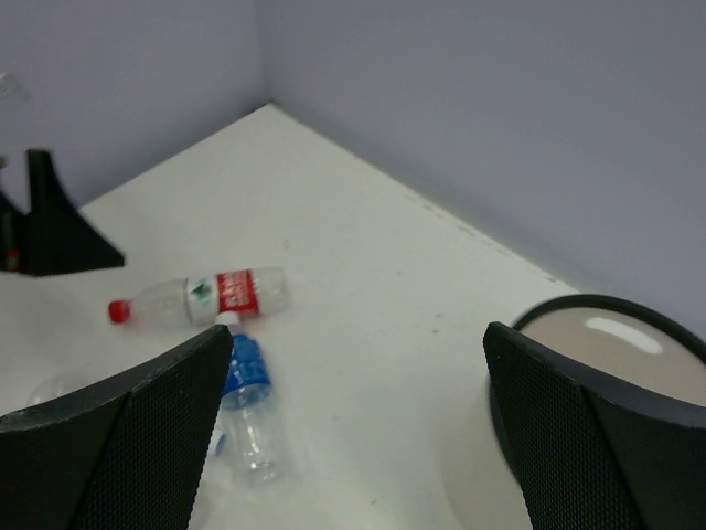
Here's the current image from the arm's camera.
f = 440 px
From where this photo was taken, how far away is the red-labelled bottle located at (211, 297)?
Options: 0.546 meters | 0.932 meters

0.546 meters

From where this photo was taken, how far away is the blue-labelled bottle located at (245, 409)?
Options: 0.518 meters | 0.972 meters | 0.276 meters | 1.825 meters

0.518 meters

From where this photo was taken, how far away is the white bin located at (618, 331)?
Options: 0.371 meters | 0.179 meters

0.371 meters

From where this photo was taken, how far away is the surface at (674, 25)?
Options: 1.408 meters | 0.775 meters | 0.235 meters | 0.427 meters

0.427 meters

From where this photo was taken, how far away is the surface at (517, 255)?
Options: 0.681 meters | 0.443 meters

0.681 meters

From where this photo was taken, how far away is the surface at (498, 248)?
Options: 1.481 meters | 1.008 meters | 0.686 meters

0.686 meters

